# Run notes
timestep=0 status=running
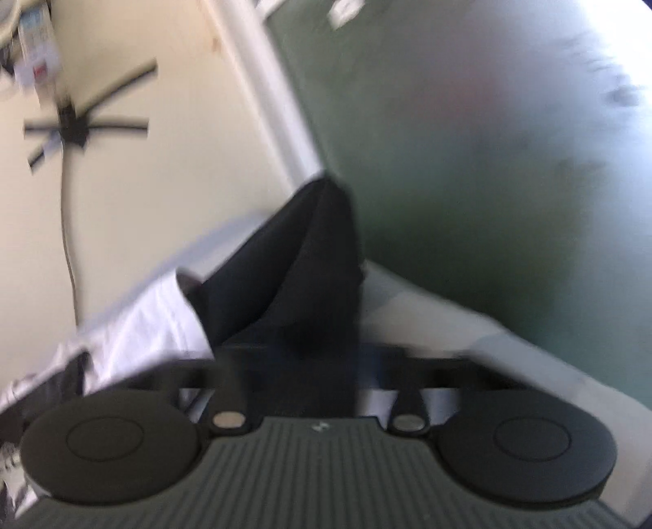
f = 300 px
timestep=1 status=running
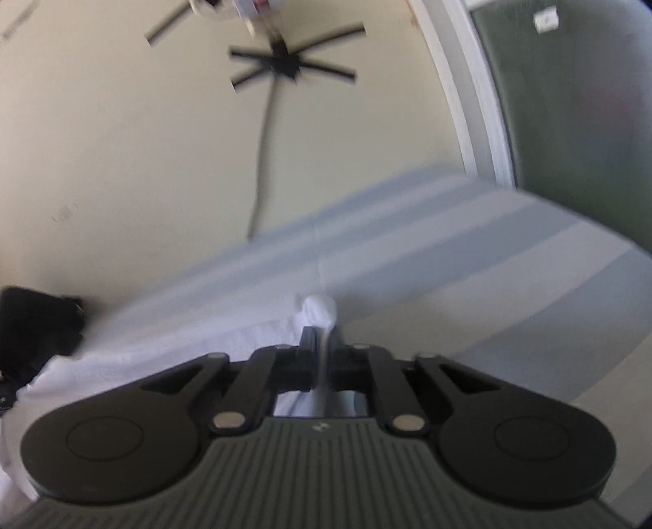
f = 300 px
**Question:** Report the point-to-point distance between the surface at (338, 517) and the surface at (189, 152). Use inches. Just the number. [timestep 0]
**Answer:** 21.0

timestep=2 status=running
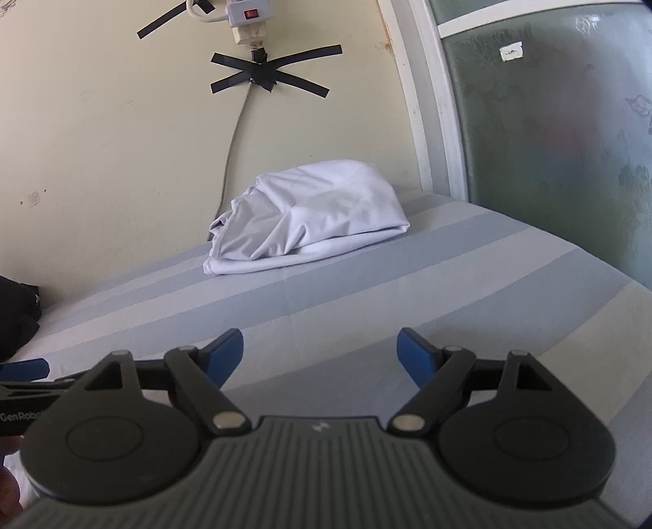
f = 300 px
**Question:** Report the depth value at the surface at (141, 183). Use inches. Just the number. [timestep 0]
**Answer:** 16.6

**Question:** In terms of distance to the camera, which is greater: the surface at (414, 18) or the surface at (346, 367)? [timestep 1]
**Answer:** surface at (414, 18)

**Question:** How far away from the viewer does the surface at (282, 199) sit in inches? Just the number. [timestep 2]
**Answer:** 14.8

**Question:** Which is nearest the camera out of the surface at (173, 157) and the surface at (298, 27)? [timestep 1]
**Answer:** surface at (298, 27)

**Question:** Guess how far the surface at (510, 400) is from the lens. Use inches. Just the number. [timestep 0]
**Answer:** 2.3

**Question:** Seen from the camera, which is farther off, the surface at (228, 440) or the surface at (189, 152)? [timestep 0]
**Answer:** surface at (189, 152)

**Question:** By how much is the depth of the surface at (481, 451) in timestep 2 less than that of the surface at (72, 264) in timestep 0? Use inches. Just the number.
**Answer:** 13.7

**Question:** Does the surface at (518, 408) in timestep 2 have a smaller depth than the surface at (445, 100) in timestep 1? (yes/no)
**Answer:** Yes

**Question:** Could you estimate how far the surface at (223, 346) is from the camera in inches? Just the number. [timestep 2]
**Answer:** 4.5

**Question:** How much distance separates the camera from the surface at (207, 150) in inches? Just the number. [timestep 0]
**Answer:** 18.0

